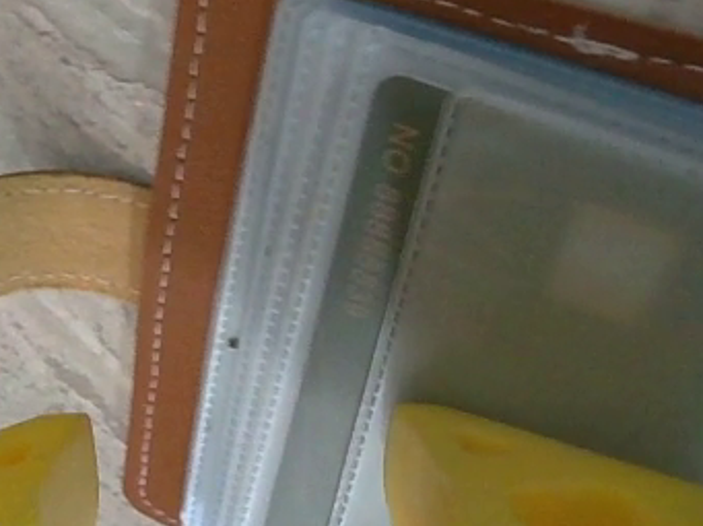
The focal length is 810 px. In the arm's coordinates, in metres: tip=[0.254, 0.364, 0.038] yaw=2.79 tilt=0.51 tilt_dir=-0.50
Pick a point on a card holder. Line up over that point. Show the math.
Card holder: at (633, 275)
Spot straight below the gripper: (285, 395)
Error right in the picture ≈ 0.037 m
Error up in the picture ≈ 0.027 m
Picture right, in the arm's axes = (cos(yaw), sin(yaw)) = (cos(2.79), sin(2.79)) = (-0.939, 0.344)
Picture up, in the arm's axes = (-sin(yaw), cos(yaw)) = (-0.344, -0.939)
Move = error right * picture right + error up * picture up = 0.037 * (-0.939, 0.344) + 0.027 * (-0.344, -0.939) = (-0.044, -0.013) m
New position = tip + move = (0.254, 0.364) + (-0.044, -0.013) = (0.210, 0.351) m
Distance to move = sqrt((-0.044)^2 + (-0.013)^2) = 0.046 m
Lined up already (within 0.02 m)? 0.046 >= 0.02, so no
